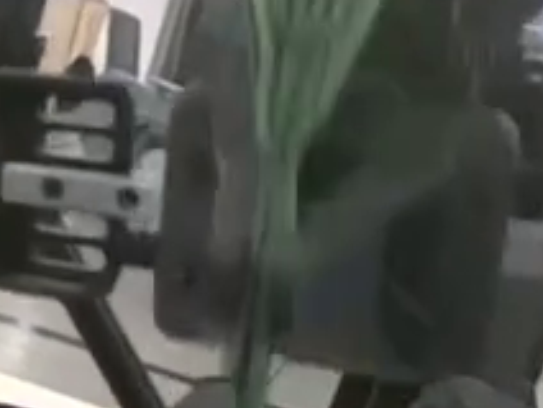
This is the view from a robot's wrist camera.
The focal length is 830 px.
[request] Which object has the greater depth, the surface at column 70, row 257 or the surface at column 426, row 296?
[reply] the surface at column 70, row 257
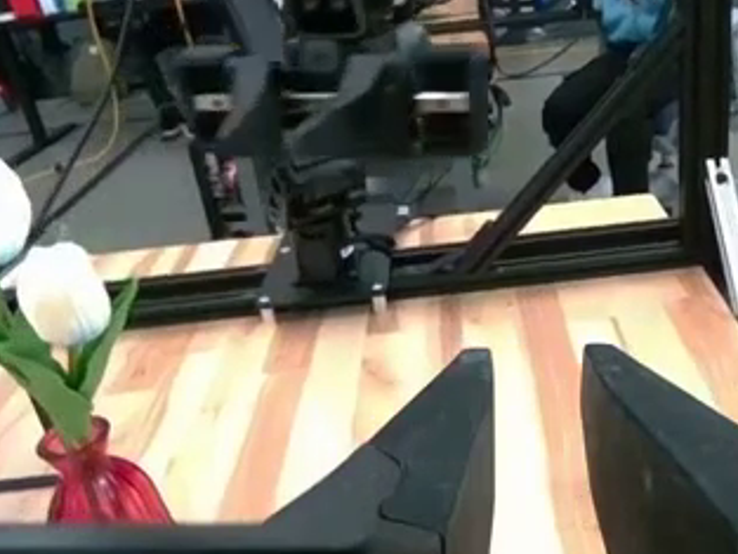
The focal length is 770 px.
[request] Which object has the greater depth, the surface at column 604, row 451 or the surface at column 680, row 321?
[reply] the surface at column 680, row 321
